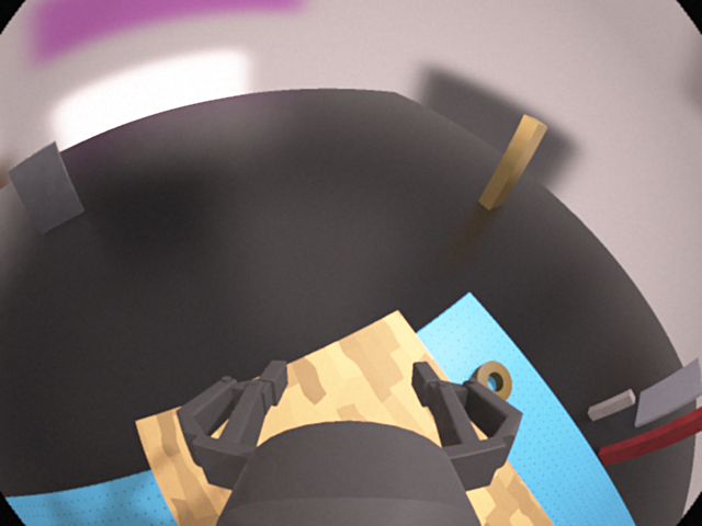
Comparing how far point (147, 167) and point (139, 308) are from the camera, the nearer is point (139, 308).
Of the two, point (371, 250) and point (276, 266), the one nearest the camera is point (276, 266).
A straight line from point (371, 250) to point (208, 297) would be 0.96 meters long.
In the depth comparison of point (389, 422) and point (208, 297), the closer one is point (389, 422).
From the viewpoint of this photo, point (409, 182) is 2.21 meters away.
